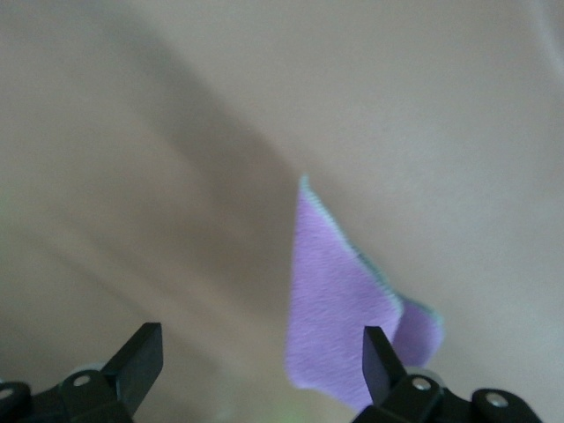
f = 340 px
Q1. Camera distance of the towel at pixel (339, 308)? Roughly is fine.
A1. 23 cm

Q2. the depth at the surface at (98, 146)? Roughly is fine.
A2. 49 cm

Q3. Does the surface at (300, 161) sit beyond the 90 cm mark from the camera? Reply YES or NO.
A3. NO

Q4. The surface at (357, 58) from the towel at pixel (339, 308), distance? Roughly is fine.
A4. 36 cm

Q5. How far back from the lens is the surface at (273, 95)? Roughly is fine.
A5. 47 cm

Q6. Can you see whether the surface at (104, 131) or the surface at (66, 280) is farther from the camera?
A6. The surface at (66, 280)

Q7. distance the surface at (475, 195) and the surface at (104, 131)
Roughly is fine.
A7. 57 cm

